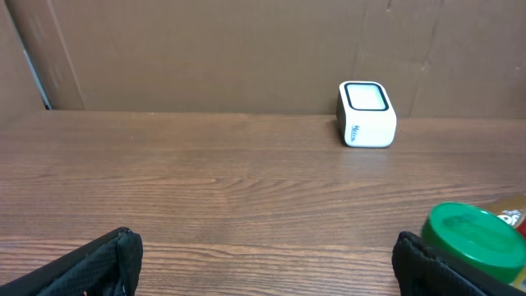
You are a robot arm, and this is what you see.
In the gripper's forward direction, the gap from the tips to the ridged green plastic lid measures 9.3 cm.
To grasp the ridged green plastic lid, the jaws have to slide right.
